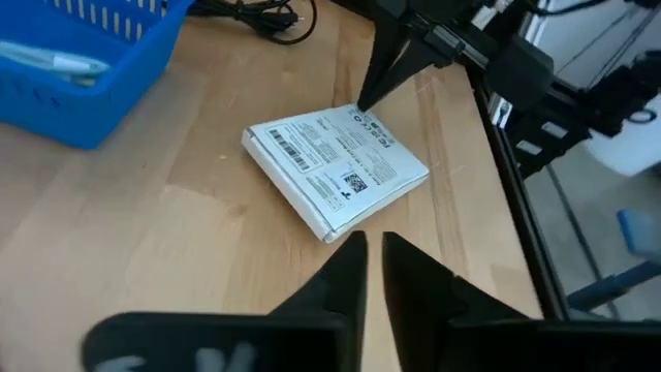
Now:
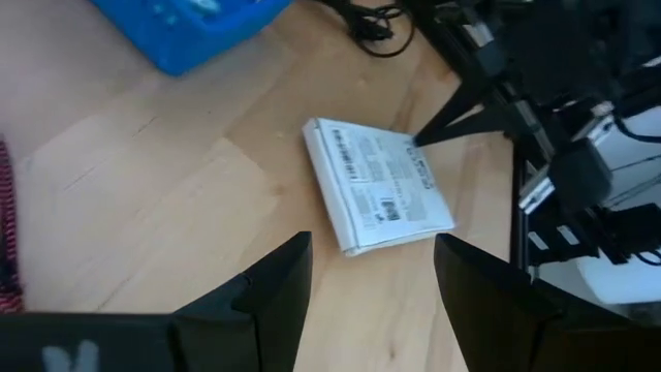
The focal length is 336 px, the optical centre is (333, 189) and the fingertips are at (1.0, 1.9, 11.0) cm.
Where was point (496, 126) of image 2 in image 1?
[425, 61]
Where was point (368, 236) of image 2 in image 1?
[340, 216]
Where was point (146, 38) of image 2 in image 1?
[49, 127]
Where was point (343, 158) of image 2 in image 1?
[289, 154]
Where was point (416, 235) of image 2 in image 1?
[392, 194]
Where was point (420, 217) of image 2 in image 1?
[390, 176]
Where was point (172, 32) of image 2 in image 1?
[65, 110]
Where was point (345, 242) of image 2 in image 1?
[320, 231]
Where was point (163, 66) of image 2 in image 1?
[78, 145]
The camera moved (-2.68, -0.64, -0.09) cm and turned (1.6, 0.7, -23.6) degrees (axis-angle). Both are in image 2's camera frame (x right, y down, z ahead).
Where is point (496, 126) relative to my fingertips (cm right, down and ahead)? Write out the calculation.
Same point in image 1: (425, 61)
Lens distortion: small
Corrected for the turn = (425, 61) rotated by (-1.6, -0.7, 23.6) degrees = (461, 118)
Shift in x = 461 - 496 = -35 px
Pixels from centre = 461 - 333 = 128 px
Depth = (focal length * move right - pixels from centre * move ahead) / shift = (336 * (-2.68) - 128 * (-0.09)) / (-35) = (-900.48 - (-11.52)) / (-35) = -888.96 / (-35) = 25.4 cm
Right of the camera = (x - centre x) * depth / focal length = (496 - 333) * 25.4 / 336 = 12.3 cm
Down from the camera = (y - centre y) * depth / focal length = (126 - 189) * 25.4 / 336 = -4.8 cm
From the fingertips = (right, down, depth) - fingertips = (12.3, -4.8, 25.4) - (1.0, 1.9, 11.0) = (11.3, -6.7, 14.4) cm
Would the fingertips close on that exact spot? no
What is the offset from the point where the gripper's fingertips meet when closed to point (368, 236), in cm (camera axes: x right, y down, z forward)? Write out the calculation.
Same point in image 1: (340, 216)
Lens distortion: small
Corrected for the turn = (340, 216) rotated by (-1.6, -0.7, 23.6) degrees = (323, 225)
Shift in x = 323 - 368 = -45 px
Pixels from centre = 323 - 333 = -10 px
Depth = (focal length * move right - pixels from centre * move ahead) / shift = (336 * (-2.68) - (-10) * (-0.09)) / (-45) = (-900.48 - 0.9) / (-45) = -901.38 / (-45) = 20.0 cm
Right of the camera = (x - centre x) * depth / focal length = (368 - 333) * 20.0 / 336 = 2.1 cm
Down from the camera = (y - centre y) * depth / focal length = (236 - 189) * 20.0 / 336 = 2.8 cm
From the fingertips = (right, down, depth) - fingertips = (2.1, 2.8, 20.0) - (1.0, 1.9, 11.0) = (1.1, 0.9, 9.0) cm
Would the fingertips close on that exact spot? no
